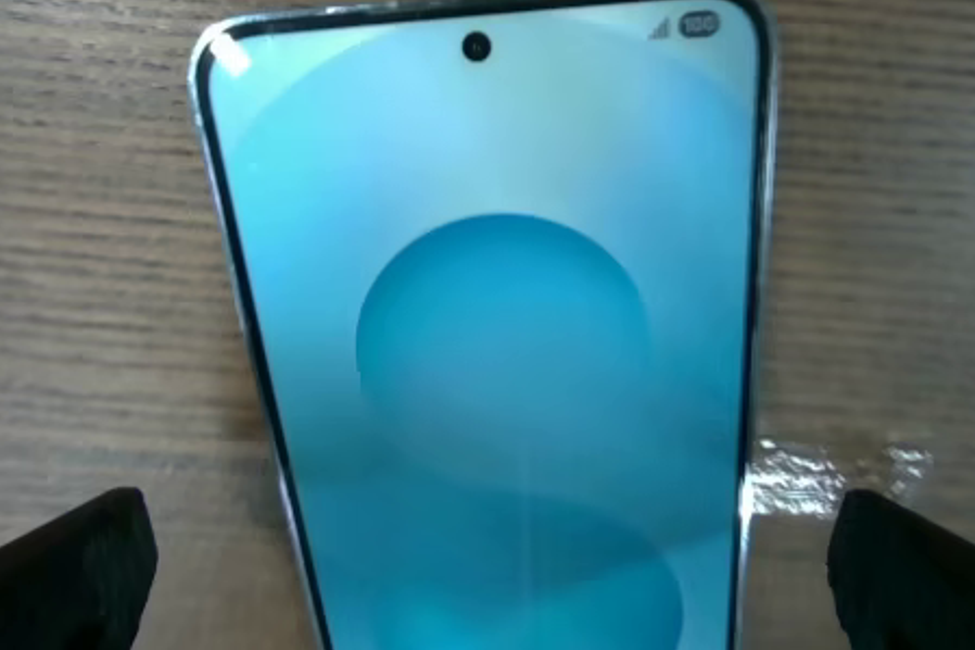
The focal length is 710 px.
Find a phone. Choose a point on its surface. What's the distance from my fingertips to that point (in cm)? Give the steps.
Where the fingertips would meet: at (493, 527), depth ≈ 9.5 cm
Phone: at (491, 155), depth ≈ 8.7 cm
Forward = object depth - fingertip depth = 8.7 - 9.5 = -0.8 cm
Right of the fingertips ≈ 0.0 cm
Down from the fingertips ≈ -4.9 cm
Distance = √(forward² + right² + down²) = √((-0.8)² + 0.0² + (-4.9)²) = 5.0 cm
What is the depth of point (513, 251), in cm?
9.1
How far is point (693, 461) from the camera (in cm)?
10.3
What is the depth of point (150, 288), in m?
0.10
